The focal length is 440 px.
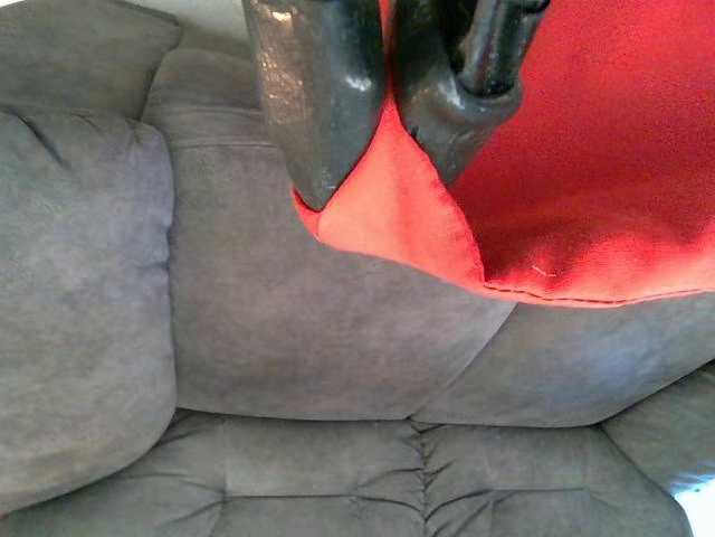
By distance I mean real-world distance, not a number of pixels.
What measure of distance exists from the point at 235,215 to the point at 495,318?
15.90 inches

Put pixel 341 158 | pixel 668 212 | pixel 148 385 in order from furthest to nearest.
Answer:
1. pixel 148 385
2. pixel 668 212
3. pixel 341 158

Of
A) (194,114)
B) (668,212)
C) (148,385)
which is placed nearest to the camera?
(668,212)

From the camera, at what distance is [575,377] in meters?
0.787

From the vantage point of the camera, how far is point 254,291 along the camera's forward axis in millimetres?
528

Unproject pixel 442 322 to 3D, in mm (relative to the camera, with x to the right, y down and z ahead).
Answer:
(118, 77, 623)

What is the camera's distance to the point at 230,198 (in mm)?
451

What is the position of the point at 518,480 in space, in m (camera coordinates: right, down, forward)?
(0.333, 0.442, 0.916)

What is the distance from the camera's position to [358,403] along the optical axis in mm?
793

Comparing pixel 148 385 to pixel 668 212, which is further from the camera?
pixel 148 385

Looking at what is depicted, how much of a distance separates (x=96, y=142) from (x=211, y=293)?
225 mm

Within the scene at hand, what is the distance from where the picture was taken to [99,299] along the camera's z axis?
41.0cm

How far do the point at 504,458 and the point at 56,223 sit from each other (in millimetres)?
907

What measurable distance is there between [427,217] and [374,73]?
0.84 inches

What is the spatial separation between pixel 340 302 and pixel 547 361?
40.6cm

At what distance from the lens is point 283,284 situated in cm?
52.6

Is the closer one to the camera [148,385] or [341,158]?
[341,158]

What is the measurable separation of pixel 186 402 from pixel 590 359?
68.7cm

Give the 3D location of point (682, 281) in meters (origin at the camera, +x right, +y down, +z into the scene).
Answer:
(0.060, 0.002, 0.081)

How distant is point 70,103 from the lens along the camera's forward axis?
410 mm

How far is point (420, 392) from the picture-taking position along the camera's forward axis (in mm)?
798

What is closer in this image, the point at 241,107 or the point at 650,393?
the point at 241,107

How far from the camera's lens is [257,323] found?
0.569 meters
